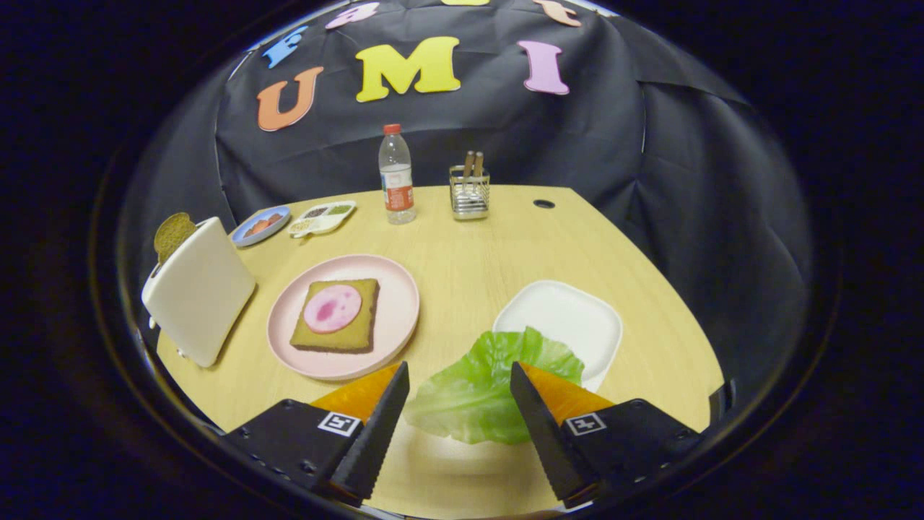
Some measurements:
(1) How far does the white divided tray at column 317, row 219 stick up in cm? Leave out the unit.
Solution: 3.0
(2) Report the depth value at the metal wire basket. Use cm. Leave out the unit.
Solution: 45.5
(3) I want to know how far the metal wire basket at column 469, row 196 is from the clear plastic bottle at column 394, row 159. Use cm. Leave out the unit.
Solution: 17.3
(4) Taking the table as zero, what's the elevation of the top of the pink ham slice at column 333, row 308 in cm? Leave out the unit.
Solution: 2.6
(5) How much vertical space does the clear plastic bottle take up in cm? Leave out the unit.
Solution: 22.7
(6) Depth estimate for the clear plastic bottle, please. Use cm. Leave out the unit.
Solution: 37.1
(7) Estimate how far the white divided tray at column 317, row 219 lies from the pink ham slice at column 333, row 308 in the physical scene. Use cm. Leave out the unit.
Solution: 35.4
